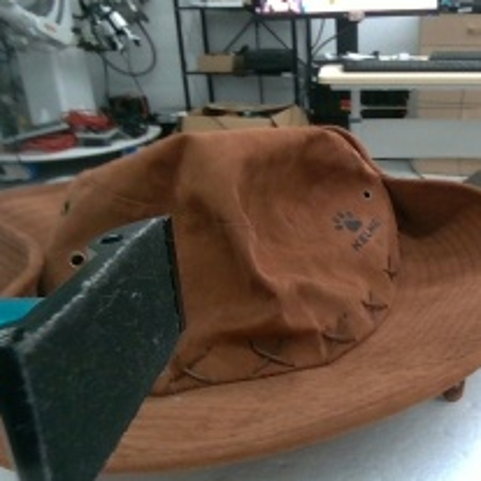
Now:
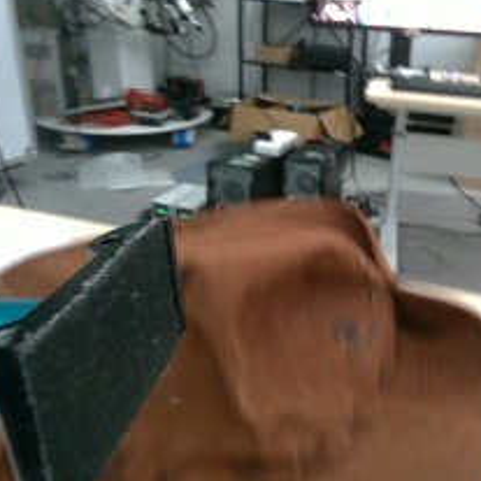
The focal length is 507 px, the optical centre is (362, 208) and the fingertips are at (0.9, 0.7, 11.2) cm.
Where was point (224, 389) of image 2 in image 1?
[236, 259]
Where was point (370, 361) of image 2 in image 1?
[377, 249]
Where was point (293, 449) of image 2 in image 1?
[315, 320]
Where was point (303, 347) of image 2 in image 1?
[307, 236]
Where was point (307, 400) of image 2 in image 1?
[321, 279]
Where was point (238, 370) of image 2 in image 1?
[249, 236]
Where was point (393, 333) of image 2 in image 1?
[395, 225]
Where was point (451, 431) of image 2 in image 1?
[472, 297]
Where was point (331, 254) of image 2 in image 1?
[324, 138]
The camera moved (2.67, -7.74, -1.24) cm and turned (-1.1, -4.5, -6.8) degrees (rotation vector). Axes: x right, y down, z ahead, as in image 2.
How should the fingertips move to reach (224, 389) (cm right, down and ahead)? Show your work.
In image 1: (236, 259)
Lens distortion: small
Corrected for the turn = (236, 259) rotated by (1.1, 4.5, 6.8) degrees = (273, 236)
Parallax in y = 236 - 389 = -153 px
Pixels from centre = 236 - 208 = 28 px
Depth = (focal length · move down - pixels from centre · move ahead) / parallax = (507 · (-7.74) - 28 · (-1.24)) / (-153) = (-3924.18 - (-34.72)) / (-153) = -3889.46 / (-153) = 25.4 cm
Right of the camera = (x - centre x) · depth / focal length = (224 - 362) · 25.4 / 507 = -6.9 cm
Down from the camera = (y - centre y) · depth / focal length = (389 - 208) · 25.4 / 507 = 9.1 cm
Offset = (right, down, depth) - fingertips = (-6.9, 9.1, 25.4) - (0.9, 0.7, 11.2) = (-7.8, 8.4, 14.2) cm
Between the fingers? no
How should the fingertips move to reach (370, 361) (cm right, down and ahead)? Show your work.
In image 1: (377, 249)
Lens distortion: small
Corrected for the turn = (377, 249) rotated by (1.1, 4.5, 6.8) degrees = (412, 243)
Parallax in y = 243 - 361 = -118 px
Pixels from centre = 243 - 208 = 35 px
Depth = (focal length · move down - pixels from centre · move ahead) / parallax = (507 · (-7.74) - 35 · (-1.24)) / (-118) = (-3924.18 - (-43.4)) / (-118) = -3880.78 / (-118) = 32.9 cm
Right of the camera = (x - centre x) · depth / focal length = (370 - 362) · 32.9 / 507 = 0.5 cm
Down from the camera = (y - centre y) · depth / focal length = (361 - 208) · 32.9 / 507 = 9.9 cm
Offset = (right, down, depth) - fingertips = (0.5, 9.9, 32.9) - (0.9, 0.7, 11.2) = (-0.4, 9.2, 21.7) cm
Between the fingers? no
